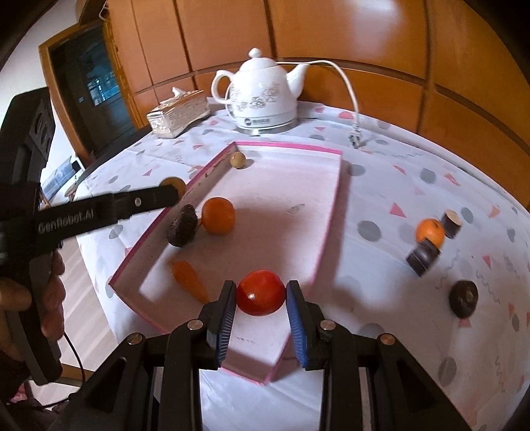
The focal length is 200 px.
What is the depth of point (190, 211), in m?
0.217
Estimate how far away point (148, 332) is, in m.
0.167
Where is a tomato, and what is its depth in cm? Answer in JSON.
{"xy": [262, 297], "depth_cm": 11.5}
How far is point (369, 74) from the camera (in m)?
0.294
